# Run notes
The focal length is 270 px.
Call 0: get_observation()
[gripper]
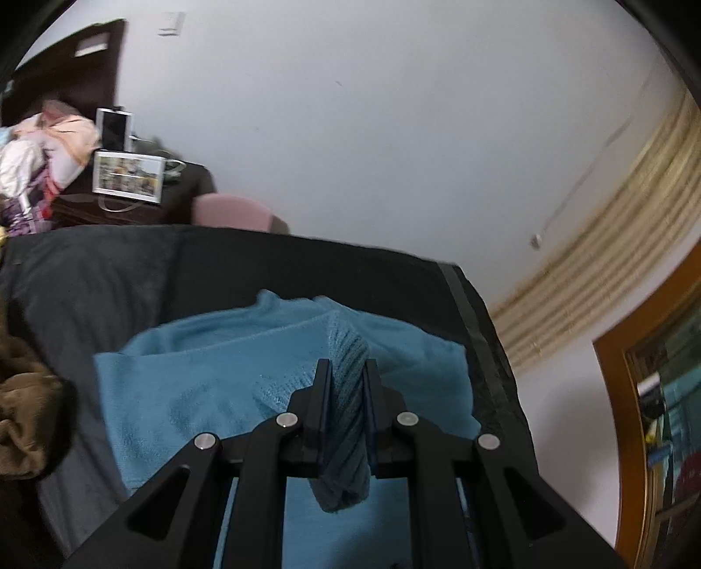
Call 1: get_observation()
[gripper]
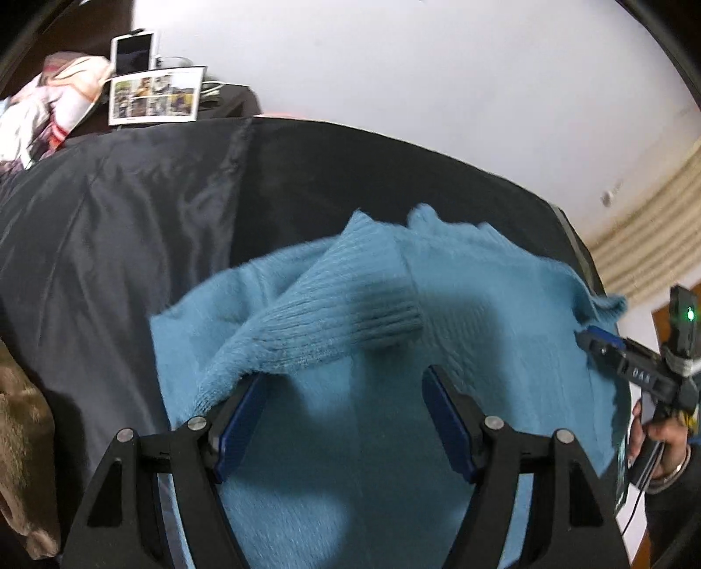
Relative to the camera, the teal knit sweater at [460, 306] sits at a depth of 0.175 m.
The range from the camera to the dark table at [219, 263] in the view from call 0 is 0.368 m.
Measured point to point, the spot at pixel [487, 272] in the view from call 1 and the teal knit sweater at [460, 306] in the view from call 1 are 0.053 m apart.
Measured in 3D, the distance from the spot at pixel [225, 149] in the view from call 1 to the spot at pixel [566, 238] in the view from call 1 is 0.539 m.
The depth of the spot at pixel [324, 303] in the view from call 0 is 0.372 m.
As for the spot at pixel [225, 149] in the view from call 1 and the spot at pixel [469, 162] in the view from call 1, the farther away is the spot at pixel [469, 162] in the view from call 1.
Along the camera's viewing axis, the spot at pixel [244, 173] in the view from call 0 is 0.813 m out.
